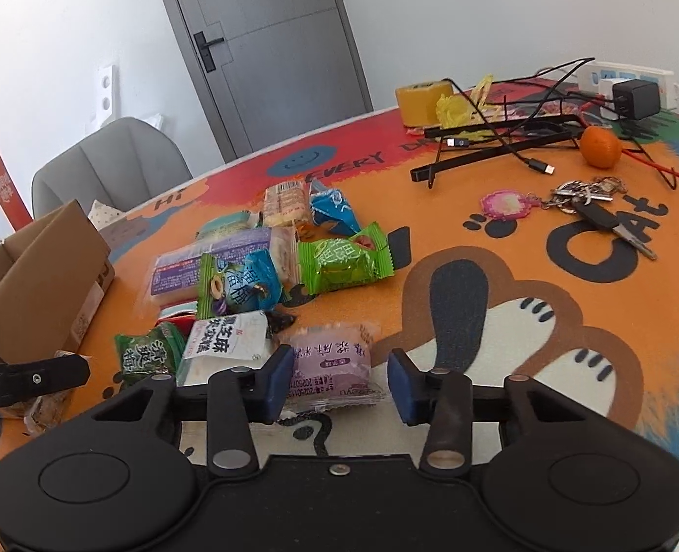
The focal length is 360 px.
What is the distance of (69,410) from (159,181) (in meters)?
0.850

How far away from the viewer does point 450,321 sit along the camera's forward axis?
0.190m

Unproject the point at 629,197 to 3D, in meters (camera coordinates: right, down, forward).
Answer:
(0.234, -0.062, 0.221)

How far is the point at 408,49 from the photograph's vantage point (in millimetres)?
1169

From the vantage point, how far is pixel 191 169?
1.823 metres

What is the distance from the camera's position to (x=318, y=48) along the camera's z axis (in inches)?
65.06

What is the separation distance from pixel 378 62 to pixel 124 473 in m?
1.811

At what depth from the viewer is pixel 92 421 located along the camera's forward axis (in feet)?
0.193

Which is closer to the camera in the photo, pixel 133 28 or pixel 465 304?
pixel 465 304

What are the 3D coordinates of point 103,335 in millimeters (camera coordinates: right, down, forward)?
(-208, 54, 270)

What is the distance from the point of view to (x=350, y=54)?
1.709m

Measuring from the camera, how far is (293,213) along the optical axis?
0.288 metres

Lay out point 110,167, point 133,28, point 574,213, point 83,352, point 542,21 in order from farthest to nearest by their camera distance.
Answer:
point 133,28 > point 110,167 > point 542,21 > point 83,352 > point 574,213

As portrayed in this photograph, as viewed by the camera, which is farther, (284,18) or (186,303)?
(284,18)

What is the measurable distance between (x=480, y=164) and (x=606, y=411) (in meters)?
0.262

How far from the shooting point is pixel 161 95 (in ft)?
5.112

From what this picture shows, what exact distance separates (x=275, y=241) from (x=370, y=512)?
0.225m
